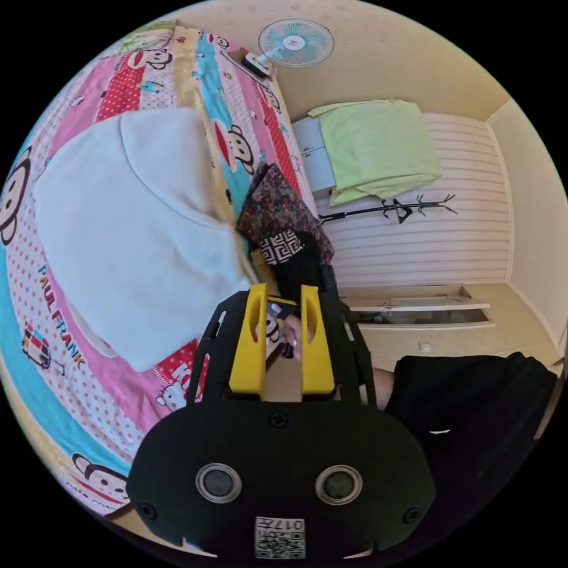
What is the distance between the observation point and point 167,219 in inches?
9.58

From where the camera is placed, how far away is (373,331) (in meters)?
1.40

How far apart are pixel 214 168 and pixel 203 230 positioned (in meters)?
0.17

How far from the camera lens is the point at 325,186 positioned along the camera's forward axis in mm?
1363

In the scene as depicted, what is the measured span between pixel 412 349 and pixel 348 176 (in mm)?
1568

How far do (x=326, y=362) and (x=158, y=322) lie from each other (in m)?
0.28

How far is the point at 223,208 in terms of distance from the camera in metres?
0.35

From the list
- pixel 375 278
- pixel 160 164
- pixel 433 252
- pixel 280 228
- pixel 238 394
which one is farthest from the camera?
pixel 375 278

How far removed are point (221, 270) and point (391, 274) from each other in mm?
2216

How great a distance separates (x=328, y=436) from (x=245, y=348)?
0.170 ft

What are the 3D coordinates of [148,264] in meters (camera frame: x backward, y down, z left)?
(-0.216, -0.042, 0.226)

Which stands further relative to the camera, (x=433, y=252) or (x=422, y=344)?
(x=433, y=252)

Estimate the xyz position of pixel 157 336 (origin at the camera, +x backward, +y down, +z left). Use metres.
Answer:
(-0.224, 0.077, 0.215)

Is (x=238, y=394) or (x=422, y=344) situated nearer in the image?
(x=238, y=394)

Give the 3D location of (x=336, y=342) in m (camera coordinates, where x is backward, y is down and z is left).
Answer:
(-0.079, 0.026, -0.025)

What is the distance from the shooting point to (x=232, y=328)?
85 millimetres

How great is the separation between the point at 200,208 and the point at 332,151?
1500 mm

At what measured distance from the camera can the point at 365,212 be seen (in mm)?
1546

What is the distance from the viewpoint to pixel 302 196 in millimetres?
646

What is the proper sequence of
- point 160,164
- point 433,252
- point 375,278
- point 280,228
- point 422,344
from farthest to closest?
point 375,278 → point 433,252 → point 422,344 → point 280,228 → point 160,164

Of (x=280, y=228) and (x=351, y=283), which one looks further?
(x=351, y=283)

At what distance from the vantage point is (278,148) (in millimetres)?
525

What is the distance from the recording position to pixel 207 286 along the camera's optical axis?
0.32 metres
